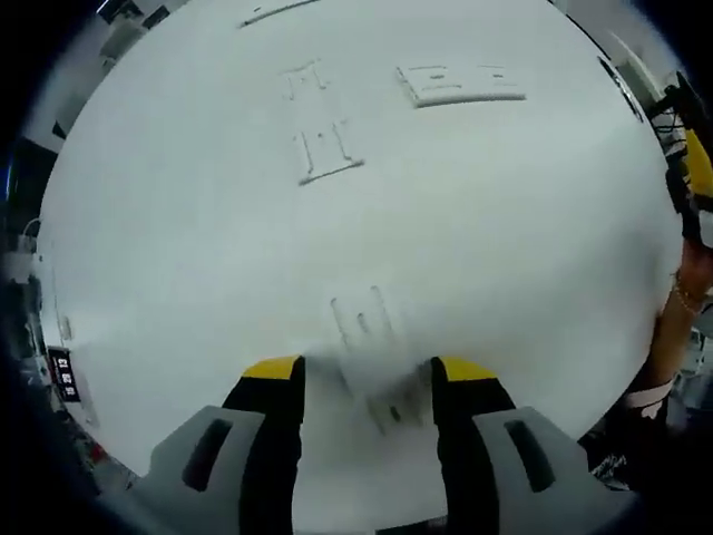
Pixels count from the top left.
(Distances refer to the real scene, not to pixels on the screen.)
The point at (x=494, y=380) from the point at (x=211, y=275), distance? approximately 16.3 cm
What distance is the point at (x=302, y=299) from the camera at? approximately 12.1 cm
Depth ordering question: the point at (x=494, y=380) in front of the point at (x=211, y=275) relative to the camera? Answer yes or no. yes
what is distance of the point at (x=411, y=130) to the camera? approximately 12.9 cm
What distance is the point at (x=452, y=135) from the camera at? approximately 12.8 cm
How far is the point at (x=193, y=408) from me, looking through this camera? approximately 10.9 cm
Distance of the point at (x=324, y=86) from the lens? approximately 13.3 cm
